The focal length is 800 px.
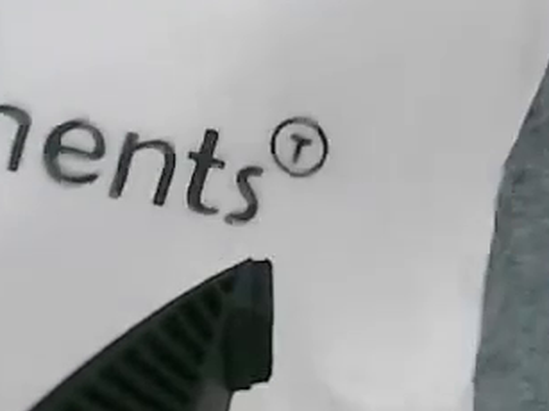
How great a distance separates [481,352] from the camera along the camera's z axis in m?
0.270

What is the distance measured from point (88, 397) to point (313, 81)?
134 millimetres

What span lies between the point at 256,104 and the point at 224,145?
14mm

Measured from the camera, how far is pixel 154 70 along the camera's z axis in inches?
7.78

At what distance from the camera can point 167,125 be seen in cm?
20.0

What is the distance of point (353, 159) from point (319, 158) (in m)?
0.011

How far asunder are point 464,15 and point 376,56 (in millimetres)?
34

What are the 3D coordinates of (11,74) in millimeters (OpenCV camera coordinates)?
(-59, -30, 184)

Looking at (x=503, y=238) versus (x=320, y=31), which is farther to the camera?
(x=503, y=238)

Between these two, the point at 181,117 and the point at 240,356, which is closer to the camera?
the point at 240,356

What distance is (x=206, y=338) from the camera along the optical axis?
0.372ft

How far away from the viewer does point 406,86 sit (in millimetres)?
230

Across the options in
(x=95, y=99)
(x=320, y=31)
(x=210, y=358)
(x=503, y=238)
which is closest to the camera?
(x=210, y=358)

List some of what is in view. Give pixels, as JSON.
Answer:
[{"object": "white shirt", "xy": [160, 174]}]

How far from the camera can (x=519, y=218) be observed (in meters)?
0.264

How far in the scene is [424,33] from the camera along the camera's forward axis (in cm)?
23.0

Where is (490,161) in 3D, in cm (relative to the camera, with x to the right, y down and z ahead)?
(6.9, -1.4, 25.2)

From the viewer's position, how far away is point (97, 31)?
0.191m
